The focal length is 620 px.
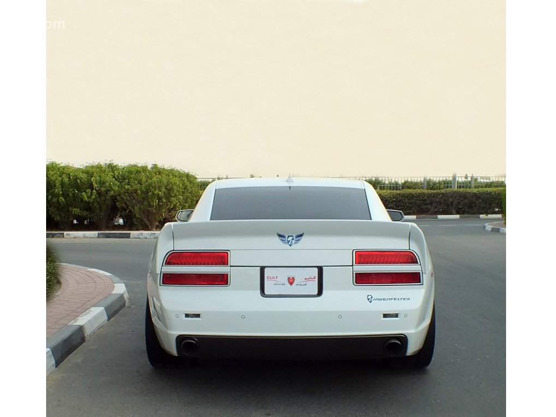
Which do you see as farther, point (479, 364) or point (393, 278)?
point (479, 364)

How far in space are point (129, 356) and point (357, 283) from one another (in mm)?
2141

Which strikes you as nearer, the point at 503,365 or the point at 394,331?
the point at 394,331

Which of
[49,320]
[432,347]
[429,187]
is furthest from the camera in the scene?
[429,187]

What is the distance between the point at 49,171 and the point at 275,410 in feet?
48.1

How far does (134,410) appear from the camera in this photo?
363 centimetres

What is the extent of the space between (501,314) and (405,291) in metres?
3.16

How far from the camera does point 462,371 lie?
4.40 meters

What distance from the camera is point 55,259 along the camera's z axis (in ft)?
25.0

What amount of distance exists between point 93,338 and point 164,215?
11258 millimetres

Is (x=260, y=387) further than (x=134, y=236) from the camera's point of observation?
No

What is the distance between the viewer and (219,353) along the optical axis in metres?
3.62

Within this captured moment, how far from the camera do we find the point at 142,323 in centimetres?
592

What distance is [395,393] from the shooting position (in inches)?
154

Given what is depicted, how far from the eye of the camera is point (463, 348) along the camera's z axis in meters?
5.00

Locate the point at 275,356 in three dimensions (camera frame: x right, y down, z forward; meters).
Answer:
(-0.01, 0.86, 3.60)

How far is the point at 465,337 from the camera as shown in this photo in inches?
212

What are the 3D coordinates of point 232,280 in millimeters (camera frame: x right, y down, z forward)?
(-265, 416, 3599)

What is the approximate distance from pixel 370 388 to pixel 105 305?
3.18 meters

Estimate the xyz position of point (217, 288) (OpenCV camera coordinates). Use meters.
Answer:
(-0.35, 0.46, 3.60)

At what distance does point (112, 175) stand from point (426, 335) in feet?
44.3

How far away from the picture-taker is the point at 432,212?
984 inches

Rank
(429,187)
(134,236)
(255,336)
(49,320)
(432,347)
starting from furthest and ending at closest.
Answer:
(429,187), (134,236), (49,320), (432,347), (255,336)
